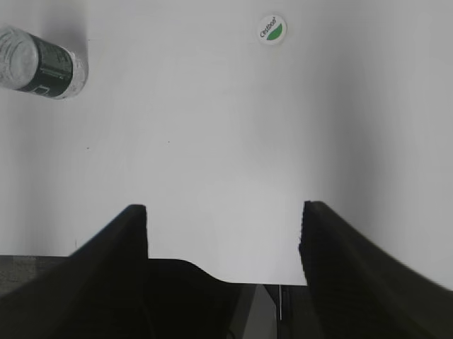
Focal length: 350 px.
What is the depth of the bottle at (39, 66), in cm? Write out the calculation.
Real size ≈ 5.2 cm
Edges: (34, 93), (45, 41)
Size in the image = √((45 - 34)² + (93 - 41)²) = 53 px
Depth = focal length · real size / size in the image = 350 · 5.2 / 53 = 34.3 cm
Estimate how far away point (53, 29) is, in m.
0.415
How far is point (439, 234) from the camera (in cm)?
35.2
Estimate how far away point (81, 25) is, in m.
0.409
